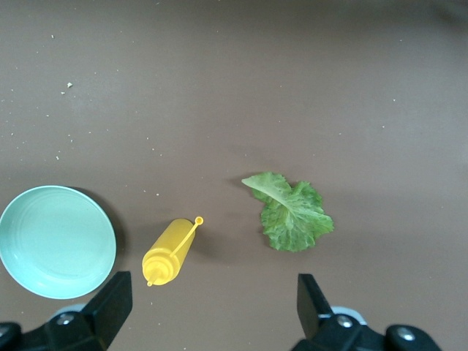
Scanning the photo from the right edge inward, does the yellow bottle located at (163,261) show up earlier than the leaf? no
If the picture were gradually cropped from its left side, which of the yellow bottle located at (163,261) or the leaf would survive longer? the leaf
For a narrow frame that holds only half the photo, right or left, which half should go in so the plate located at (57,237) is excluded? right
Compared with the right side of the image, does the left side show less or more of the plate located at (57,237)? more
